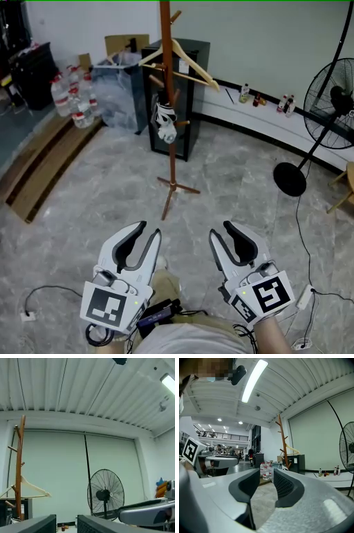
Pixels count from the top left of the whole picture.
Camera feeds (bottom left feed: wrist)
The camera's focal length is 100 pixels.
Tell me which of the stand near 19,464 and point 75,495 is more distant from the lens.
Point 75,495.
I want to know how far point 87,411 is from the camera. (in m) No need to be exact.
2.3 metres.
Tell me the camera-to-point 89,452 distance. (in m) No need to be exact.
2.3 metres.
